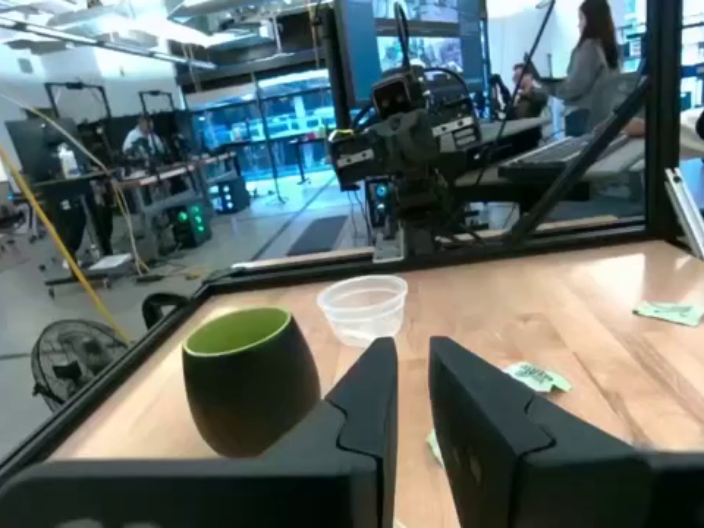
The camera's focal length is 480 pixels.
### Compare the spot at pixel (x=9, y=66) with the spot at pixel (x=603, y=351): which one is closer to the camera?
It looks like the spot at pixel (x=603, y=351) is nearer.

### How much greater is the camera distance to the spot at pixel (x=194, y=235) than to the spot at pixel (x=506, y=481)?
by 532.4 cm

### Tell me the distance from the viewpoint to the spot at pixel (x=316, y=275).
The camera is 78.0 cm from the spot at pixel (x=316, y=275).

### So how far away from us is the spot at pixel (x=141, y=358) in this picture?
About 59.4 cm from the camera.

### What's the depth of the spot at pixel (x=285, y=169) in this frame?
Somewhere near 608.0 cm.

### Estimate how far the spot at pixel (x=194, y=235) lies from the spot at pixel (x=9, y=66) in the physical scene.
Around 237.7 cm.

